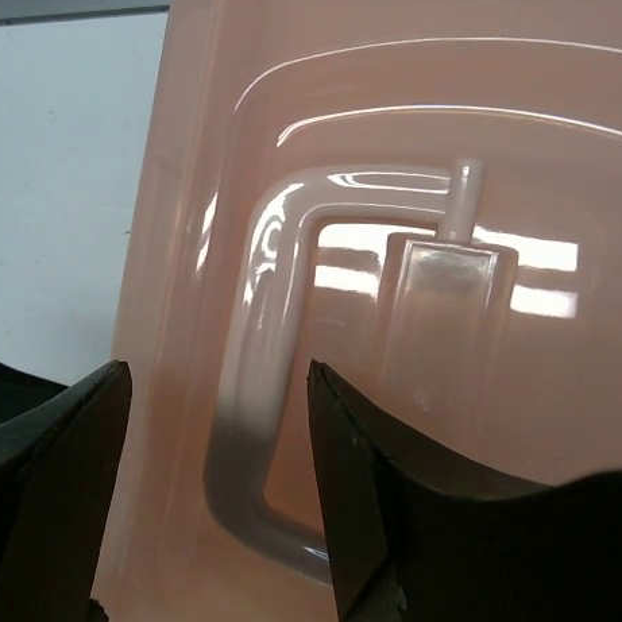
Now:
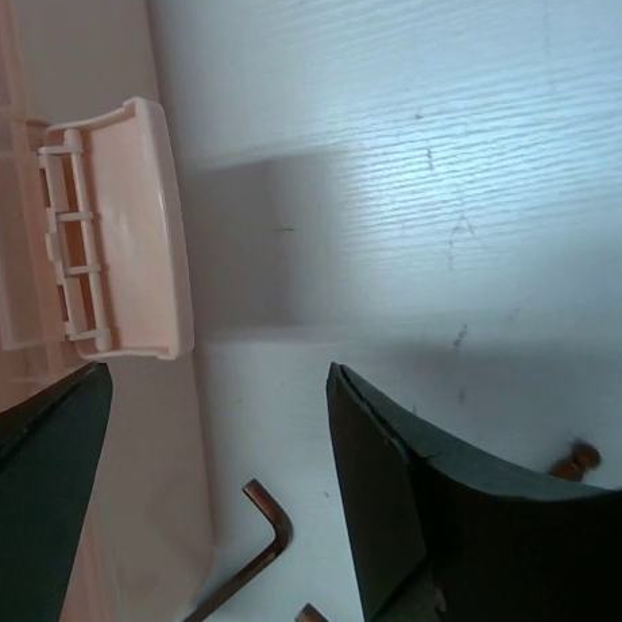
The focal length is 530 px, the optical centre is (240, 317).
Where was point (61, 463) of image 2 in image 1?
on the gripper
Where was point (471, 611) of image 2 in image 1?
on the gripper
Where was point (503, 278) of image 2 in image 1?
out of view
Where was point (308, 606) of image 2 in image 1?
out of view
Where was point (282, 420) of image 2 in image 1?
hidden
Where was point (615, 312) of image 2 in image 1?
out of view
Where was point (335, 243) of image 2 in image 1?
out of view
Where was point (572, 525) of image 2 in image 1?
on the gripper
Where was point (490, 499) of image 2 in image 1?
on the gripper
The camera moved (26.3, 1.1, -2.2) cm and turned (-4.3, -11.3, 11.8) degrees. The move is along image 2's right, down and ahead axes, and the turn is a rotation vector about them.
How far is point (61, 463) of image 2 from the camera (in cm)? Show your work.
Same point in image 1: it moves with the camera, so can't triangulate
Estimated depth ≈ 10.9 cm
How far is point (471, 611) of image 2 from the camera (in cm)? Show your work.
Same point in image 1: it moves with the camera, so can't triangulate
Estimated depth ≈ 6.5 cm
